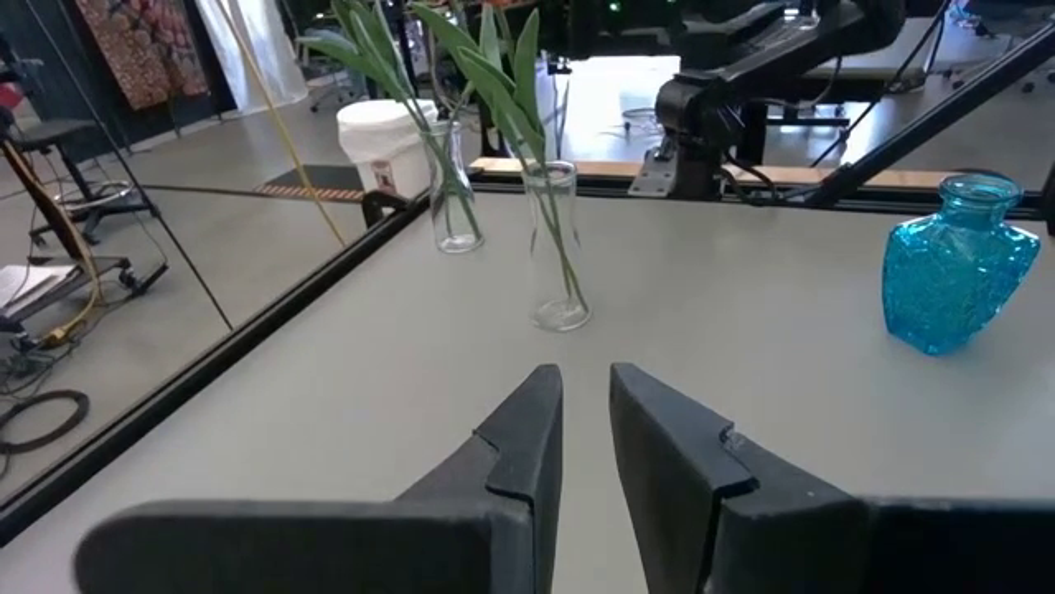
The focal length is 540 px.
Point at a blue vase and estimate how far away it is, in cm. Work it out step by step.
Location: (961, 256)
Endpoints: (914, 219), (1001, 307)
Apparent size = √((1001 − 914)² + (307 − 219)²) = 124 px
True size ≈ 8.3 cm
Depth = focal length × true size / apparent size = 540 × 8.3 / 124 = 36.1 cm
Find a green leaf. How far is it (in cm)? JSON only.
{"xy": [525, 98], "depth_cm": 35.2}
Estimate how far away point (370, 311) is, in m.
0.545
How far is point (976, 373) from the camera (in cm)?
38.5
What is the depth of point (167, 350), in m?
2.025
